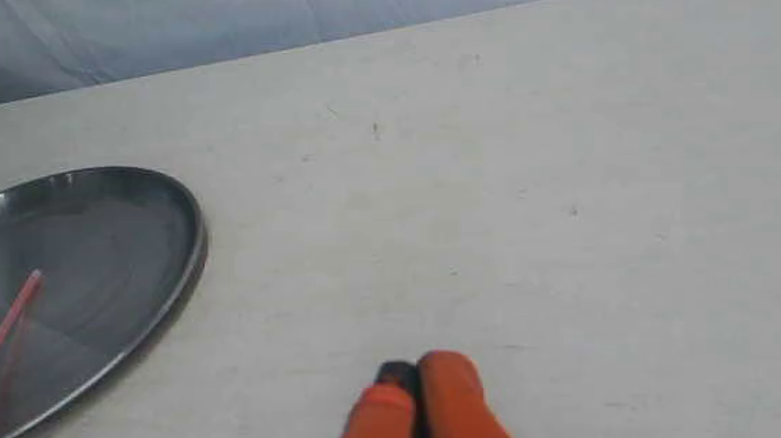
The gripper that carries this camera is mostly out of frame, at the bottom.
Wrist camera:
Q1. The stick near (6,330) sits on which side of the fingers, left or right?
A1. Left, that's it.

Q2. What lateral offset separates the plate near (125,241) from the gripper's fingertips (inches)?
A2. About 7.3 inches to the left.

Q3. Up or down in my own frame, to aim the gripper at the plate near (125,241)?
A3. For pointing at the plate near (125,241), the required vertical shift in the gripper's own frame is down.

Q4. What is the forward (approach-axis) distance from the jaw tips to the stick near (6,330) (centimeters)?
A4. Estimated 25.9 centimeters.

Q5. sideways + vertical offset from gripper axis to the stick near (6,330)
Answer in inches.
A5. You'd move 9.3 inches to the left and 4.8 inches down.

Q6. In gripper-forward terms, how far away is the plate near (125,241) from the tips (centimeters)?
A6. About 31.8 centimeters.

